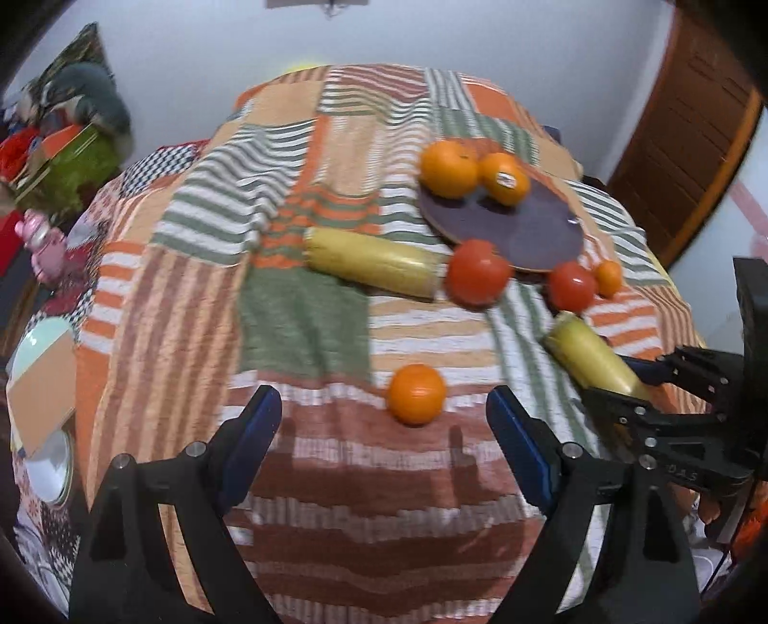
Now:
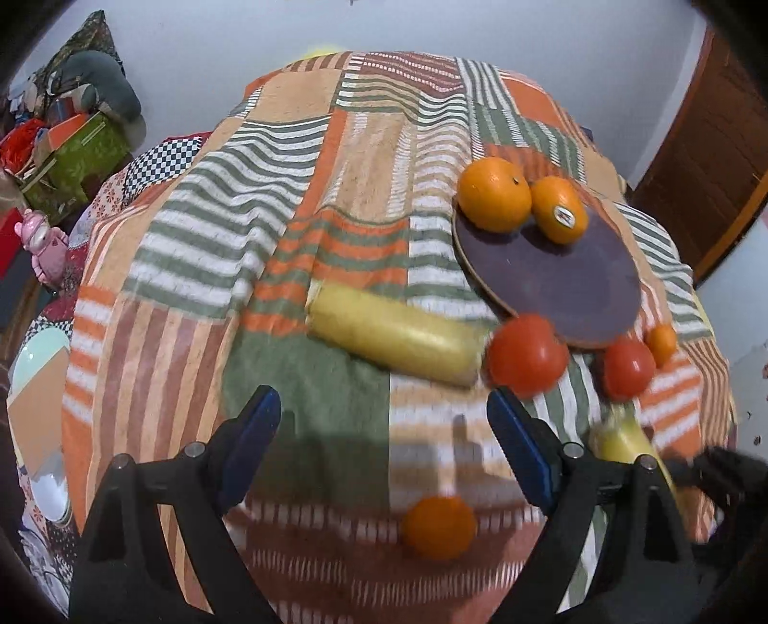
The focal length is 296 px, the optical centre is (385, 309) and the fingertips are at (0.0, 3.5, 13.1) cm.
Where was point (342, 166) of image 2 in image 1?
[327, 156]
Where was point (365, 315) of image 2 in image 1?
[350, 246]
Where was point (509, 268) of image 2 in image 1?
[463, 222]
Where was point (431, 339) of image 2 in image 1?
[400, 260]
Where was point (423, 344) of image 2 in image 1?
[394, 263]
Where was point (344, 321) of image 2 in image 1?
[334, 251]
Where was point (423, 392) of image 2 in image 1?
[396, 303]
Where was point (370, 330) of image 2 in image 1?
[354, 256]
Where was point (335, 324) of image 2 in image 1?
[327, 254]
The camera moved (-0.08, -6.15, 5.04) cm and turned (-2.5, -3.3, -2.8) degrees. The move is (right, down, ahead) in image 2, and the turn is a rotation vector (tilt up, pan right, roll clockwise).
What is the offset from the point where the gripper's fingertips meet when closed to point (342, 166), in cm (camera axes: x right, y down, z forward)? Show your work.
Match in image 1: (327, 156)
Lens distortion: too large to triangulate
Depth by eye ≈ 25.3 cm
Right of the camera ≈ -4.0 cm
Down from the camera ≈ -13.4 cm
From the fingertips = (right, down, depth) - fingertips = (-4.0, -13.4, 25.3) - (0.0, 3.5, 13.1) = (-4.0, -16.9, 12.2) cm
If I closed now, would that point be between the fingertips? no
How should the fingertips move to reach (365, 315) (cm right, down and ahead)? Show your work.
Match in image 1: (350, 246)
Lens distortion: small
Corrected for the turn = (350, 246) rotated by (2.5, 3.3, 2.8) degrees = (370, 231)
Parallax in y = 231 - 315 = -84 px
Pixels from centre = 231 - 309 = -78 px
Depth = (focal length · move down - pixels from centre · move ahead) / parallax = (296 · (-6.15) - (-78) · 5.04) / (-84) = (-1820.4 - (-393.12)) / (-84) = -1427.28 / (-84) = 17.0 cm
Right of the camera = (x - centre x) · depth / focal length = (365 - 385) · 17.0 / 296 = -1.1 cm
Down from the camera = (y - centre y) · depth / focal length = (315 - 309) · 17.0 / 296 = 0.3 cm
From the fingertips = (right, down, depth) - fingertips = (-1.1, 0.3, 17.0) - (0.0, 3.5, 13.1) = (-1.1, -3.2, 3.9) cm
If I closed now, would that point be between the fingertips? no
